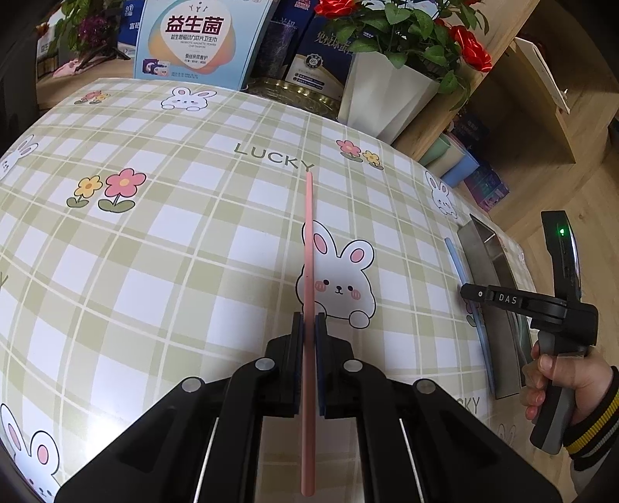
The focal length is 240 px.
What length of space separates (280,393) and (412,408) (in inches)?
1.72

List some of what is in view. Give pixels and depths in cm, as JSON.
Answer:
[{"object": "checked worktop", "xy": [173, 251], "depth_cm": 14.8}]

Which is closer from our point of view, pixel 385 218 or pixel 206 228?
pixel 206 228

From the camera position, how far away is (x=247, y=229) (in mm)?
182

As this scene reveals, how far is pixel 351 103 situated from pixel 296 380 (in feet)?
1.431

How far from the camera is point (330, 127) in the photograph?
0.347 metres

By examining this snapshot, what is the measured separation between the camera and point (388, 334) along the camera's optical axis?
18.0 centimetres

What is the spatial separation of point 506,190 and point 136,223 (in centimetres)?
83.4

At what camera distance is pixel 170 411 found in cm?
5.1

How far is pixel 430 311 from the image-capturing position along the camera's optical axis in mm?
214

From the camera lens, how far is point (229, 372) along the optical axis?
12.3cm

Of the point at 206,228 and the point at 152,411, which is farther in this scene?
the point at 206,228

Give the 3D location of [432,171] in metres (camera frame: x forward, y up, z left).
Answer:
(0.476, 0.201, -0.292)

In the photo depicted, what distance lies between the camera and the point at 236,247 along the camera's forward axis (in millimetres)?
170

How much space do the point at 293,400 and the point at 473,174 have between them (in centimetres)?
82.6

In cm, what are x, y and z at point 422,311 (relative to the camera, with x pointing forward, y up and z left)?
(20.9, -5.3, -11.2)

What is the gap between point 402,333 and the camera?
0.186m

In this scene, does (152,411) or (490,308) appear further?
(490,308)
